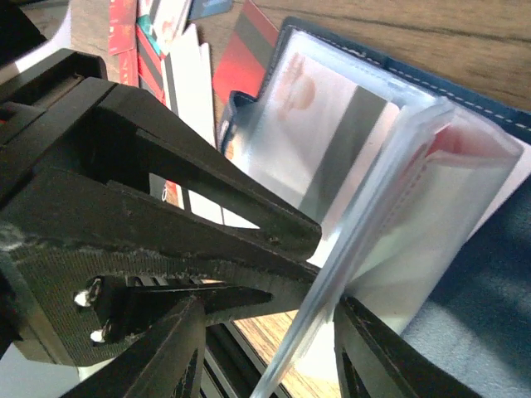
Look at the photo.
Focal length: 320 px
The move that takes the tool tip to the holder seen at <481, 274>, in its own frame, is 6.3 cm right, 1.1 cm up and 0.5 cm forward.
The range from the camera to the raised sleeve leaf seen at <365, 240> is 8.2 cm.
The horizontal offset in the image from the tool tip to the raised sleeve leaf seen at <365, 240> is 2.4 cm right.
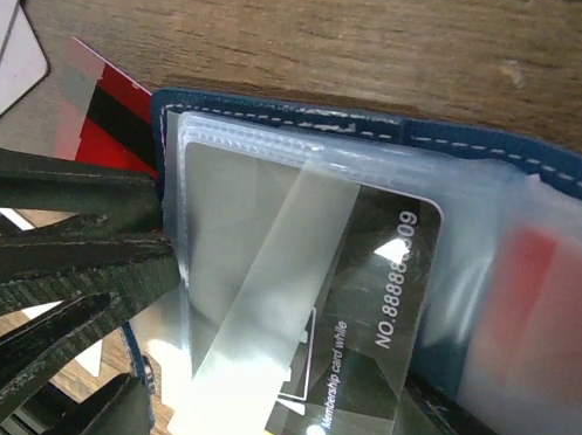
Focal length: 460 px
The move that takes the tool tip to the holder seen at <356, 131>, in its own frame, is 1.6 cm right, 5.4 cm up and 1.0 cm forward.
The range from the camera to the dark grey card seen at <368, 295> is 8.3 cm.
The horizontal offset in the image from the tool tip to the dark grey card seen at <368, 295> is 1.8 cm right.
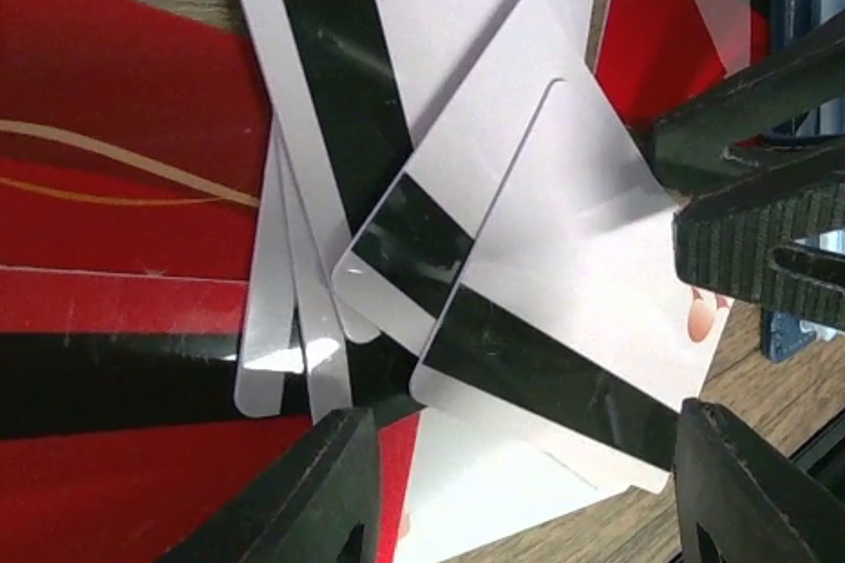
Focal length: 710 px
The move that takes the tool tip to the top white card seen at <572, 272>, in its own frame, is 0.8 cm right, 0.6 cm up and 3.6 cm forward.
